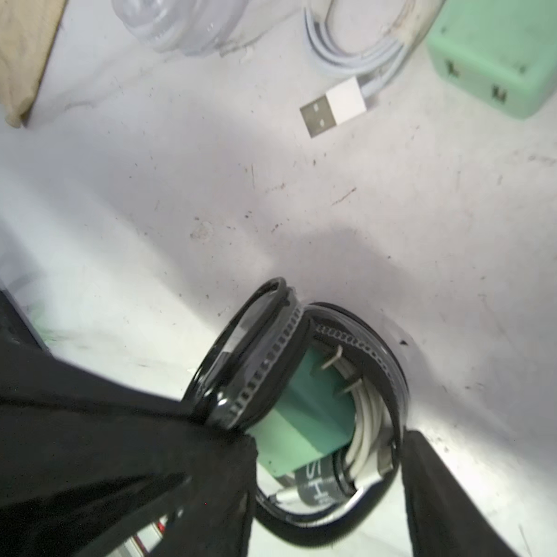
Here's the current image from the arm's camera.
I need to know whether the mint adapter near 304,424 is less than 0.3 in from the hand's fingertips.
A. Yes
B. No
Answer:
B. No
